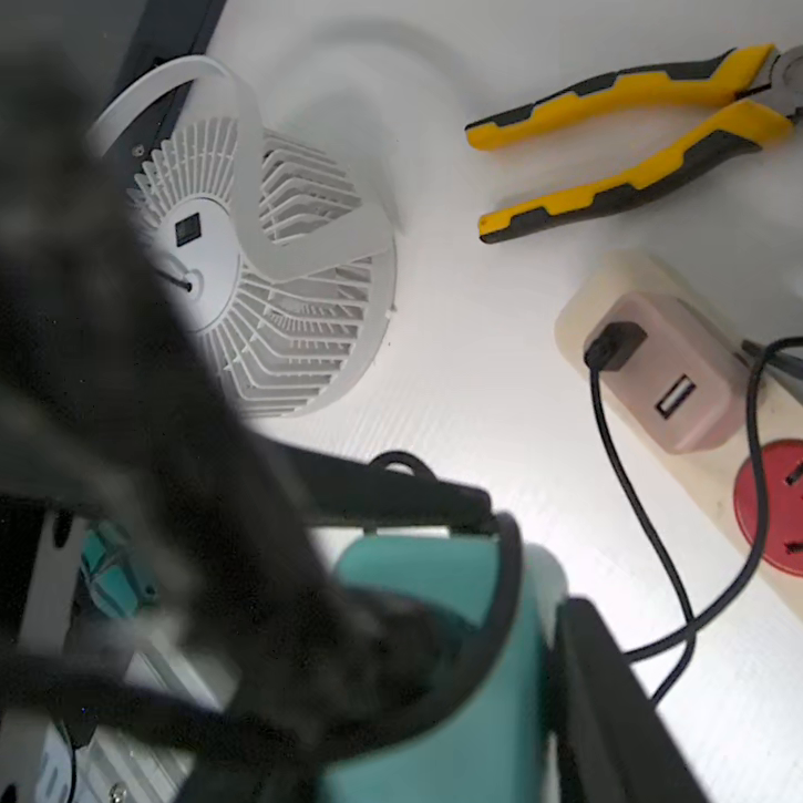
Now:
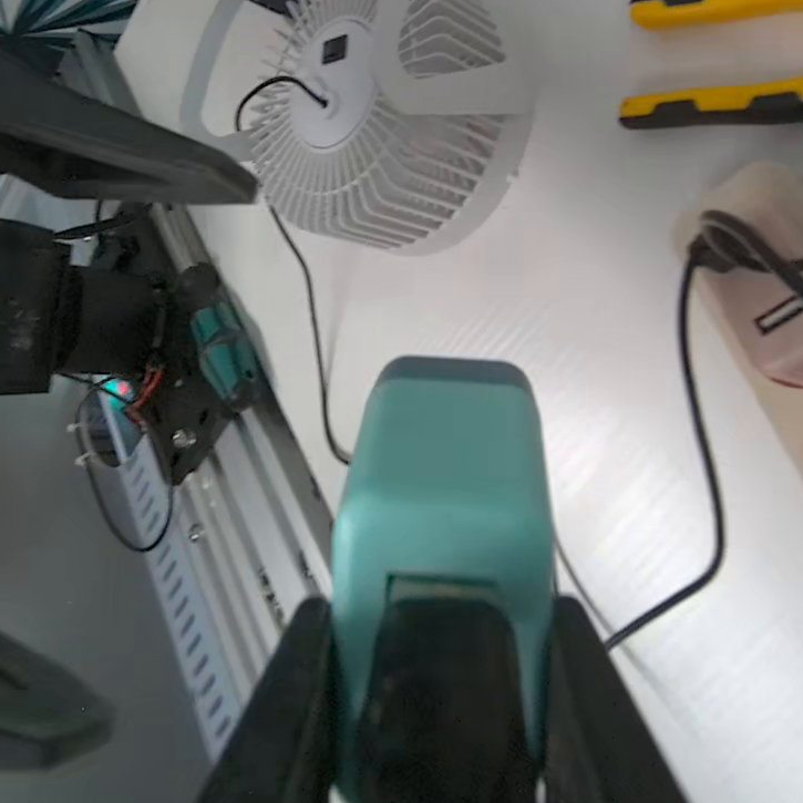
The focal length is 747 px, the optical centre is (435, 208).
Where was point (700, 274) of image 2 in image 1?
[602, 378]
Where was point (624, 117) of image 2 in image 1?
[484, 235]
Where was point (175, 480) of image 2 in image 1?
[76, 747]
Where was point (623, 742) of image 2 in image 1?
on the gripper
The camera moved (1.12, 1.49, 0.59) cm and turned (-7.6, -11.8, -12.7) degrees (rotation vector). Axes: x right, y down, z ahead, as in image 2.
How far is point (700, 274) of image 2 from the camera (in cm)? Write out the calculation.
Match in image 1: (602, 378)
Lens distortion: small, but non-square pixels can throw off triangulation
Depth by eye ≈ 24.9 cm
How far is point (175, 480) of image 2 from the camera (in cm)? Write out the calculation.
Match in image 1: (76, 747)
Lens distortion: small, but non-square pixels can throw off triangulation
Depth by eye ≈ 45.1 cm
